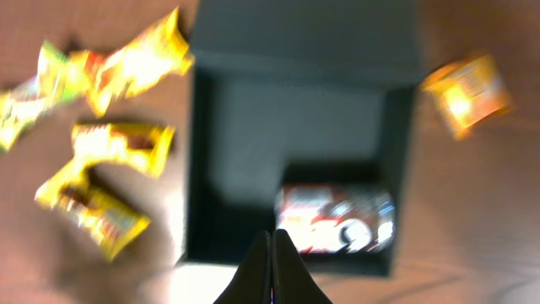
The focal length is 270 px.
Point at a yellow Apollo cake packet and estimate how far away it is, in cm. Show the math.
Location: (132, 143)
Edge pixels: (72, 139), (168, 153)
Apparent size = sqrt((168 - 72)**2 + (153 - 139)**2) = 97 px
Real size ~ 10.2 cm
Depth = focal length * real size / apparent size = 270 * 10.2 / 97 = 28.4 cm
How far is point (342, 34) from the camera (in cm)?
23.9
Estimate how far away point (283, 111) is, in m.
0.309
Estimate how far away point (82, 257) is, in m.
0.329
